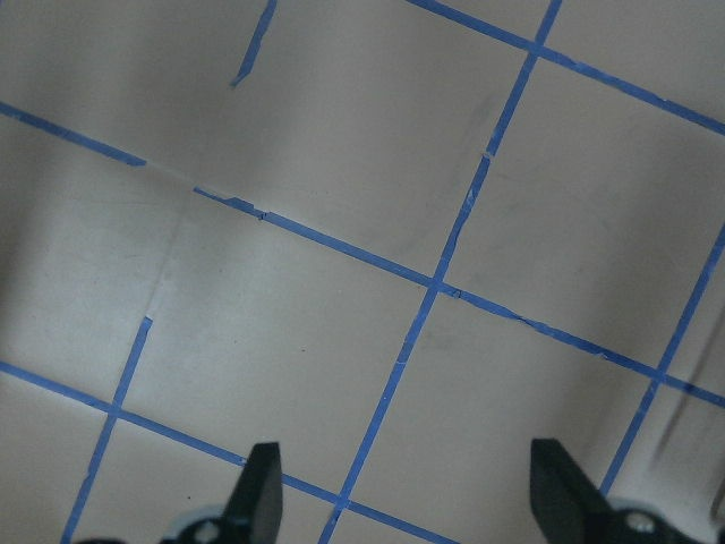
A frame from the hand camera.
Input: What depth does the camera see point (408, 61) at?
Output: The camera is 487 mm from point (408, 61).
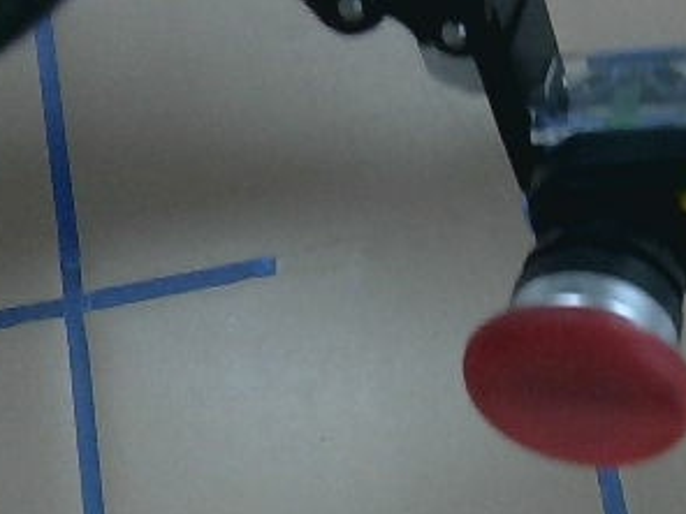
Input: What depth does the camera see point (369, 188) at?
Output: The camera is 531 mm from point (369, 188).
